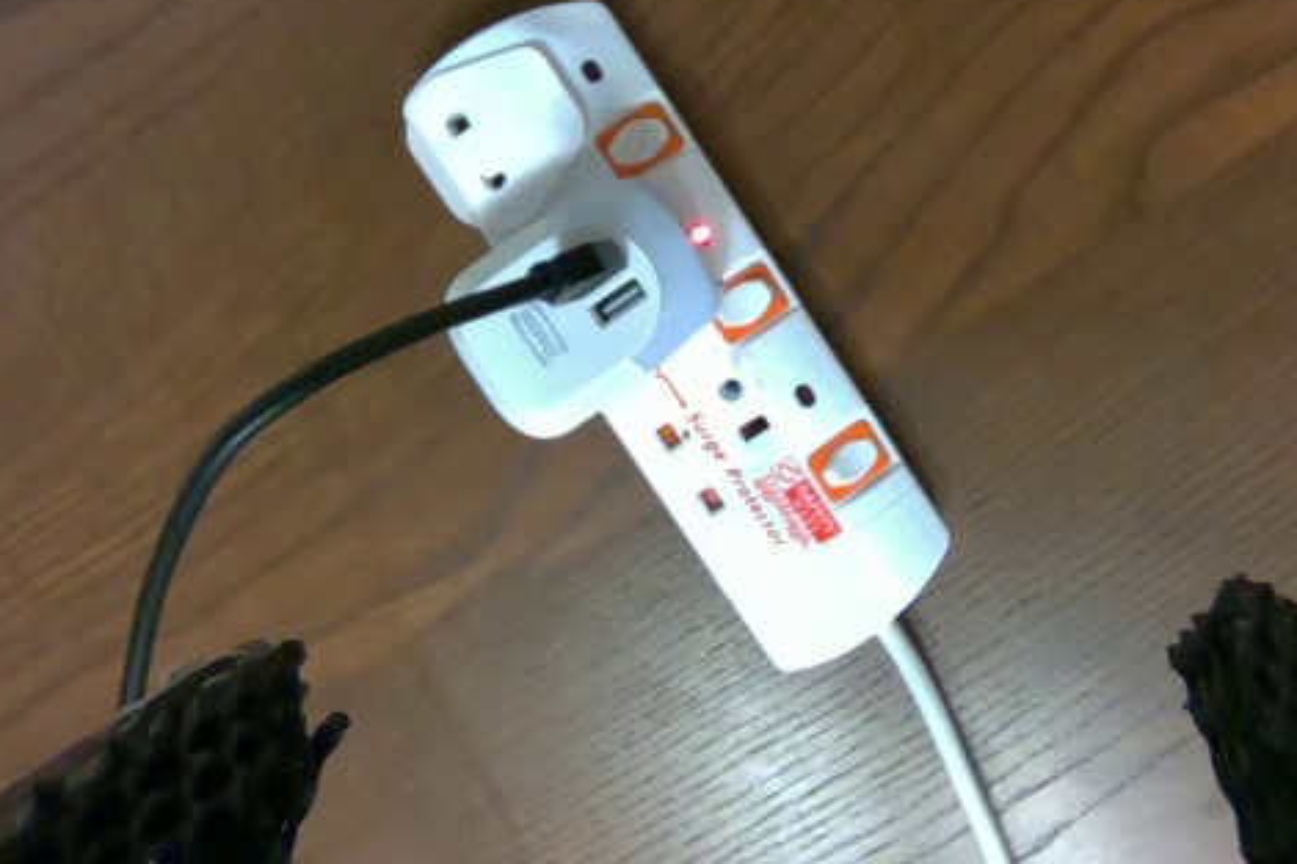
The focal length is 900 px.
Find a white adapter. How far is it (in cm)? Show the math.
Pixel: (561, 158)
Opposite edges: (450, 55), (844, 652)
Apparent size = √((844 - 450)² + (652 - 55)²) = 715 px
True size ≈ 20.6 cm
Depth = focal length × true size / apparent size = 900 × 20.6 / 715 = 25.9 cm
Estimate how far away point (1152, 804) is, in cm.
28.8
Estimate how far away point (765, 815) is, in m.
0.302
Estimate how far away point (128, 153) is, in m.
0.296
